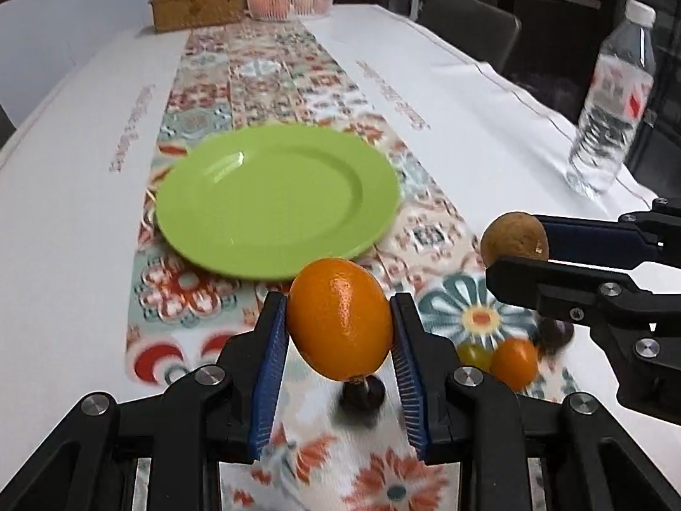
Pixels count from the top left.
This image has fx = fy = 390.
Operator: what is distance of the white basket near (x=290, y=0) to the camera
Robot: 91.8 cm
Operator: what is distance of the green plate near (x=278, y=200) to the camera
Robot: 34.8 cm
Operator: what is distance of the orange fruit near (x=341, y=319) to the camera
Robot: 10.2 cm
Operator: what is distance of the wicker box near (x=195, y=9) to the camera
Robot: 89.2 cm
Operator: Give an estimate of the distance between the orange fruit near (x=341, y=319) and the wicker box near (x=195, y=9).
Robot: 103.1 cm
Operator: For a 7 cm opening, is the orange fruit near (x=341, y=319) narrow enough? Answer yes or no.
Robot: yes
